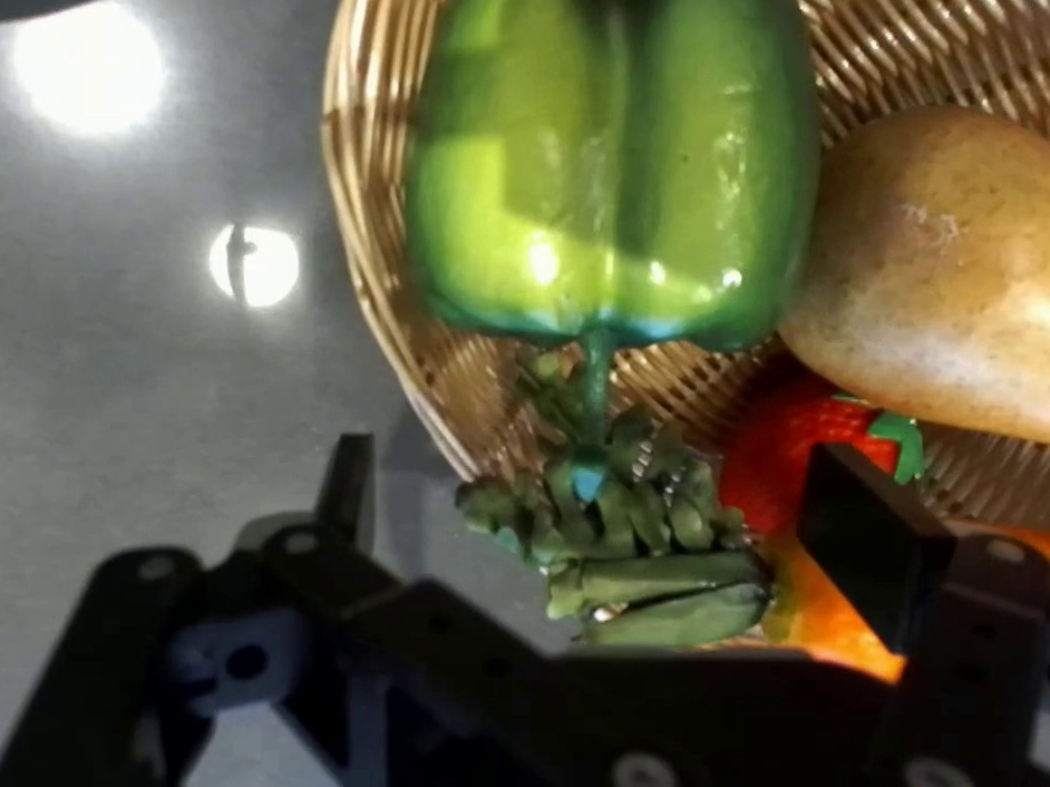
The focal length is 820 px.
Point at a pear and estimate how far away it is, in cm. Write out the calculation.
Pixel: (973, 311)
Opposite edges: (960, 425), (1020, 127)
Size in the image = √((1020 - 960)² + (425 - 127)²) = 304 px
Physical size ≈ 6.0 cm
Distance from the camera = focal length · physical size / size in the image = 820 · 6.0 / 304 = 16.2 cm
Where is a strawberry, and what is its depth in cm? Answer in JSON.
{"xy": [805, 415], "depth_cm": 20.0}
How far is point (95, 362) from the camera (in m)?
0.230
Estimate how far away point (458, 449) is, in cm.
18.2
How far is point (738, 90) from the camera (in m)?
0.135
